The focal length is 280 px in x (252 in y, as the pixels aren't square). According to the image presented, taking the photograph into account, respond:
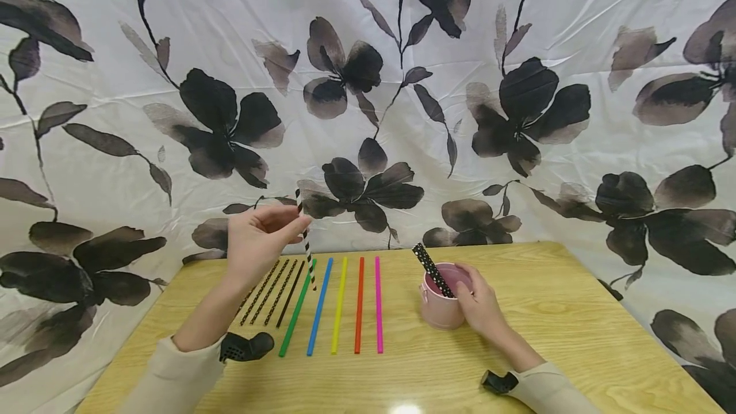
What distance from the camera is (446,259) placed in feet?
2.42

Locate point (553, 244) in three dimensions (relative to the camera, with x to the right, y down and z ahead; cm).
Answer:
(47.5, 11.7, 75.6)

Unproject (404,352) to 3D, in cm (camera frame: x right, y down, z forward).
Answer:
(4.9, 29.8, 51.1)

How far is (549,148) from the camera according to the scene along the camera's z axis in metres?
0.56

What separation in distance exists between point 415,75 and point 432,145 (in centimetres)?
14.9

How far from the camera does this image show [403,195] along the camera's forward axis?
2.226 feet

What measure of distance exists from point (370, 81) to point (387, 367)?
1.854ft

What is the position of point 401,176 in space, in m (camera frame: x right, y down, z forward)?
(0.055, -0.076, 0.650)

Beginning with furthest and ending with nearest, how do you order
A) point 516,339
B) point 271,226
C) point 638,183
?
point 638,183
point 516,339
point 271,226

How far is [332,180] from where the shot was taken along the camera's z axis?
635 millimetres

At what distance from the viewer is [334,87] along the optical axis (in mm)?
531

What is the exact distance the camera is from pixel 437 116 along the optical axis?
1.835 ft

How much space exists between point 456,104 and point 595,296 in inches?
21.57

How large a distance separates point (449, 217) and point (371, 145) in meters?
0.29

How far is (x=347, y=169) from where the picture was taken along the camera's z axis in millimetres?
625

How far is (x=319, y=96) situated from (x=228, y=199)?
34.5cm

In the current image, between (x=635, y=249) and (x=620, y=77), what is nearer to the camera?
(x=620, y=77)

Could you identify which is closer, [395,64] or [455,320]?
[395,64]

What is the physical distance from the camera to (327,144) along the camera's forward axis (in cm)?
59.3

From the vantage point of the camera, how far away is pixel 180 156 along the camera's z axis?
566 millimetres

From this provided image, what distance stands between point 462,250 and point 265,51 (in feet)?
2.18

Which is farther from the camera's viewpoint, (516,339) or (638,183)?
(638,183)

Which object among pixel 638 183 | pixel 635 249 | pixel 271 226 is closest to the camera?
pixel 271 226
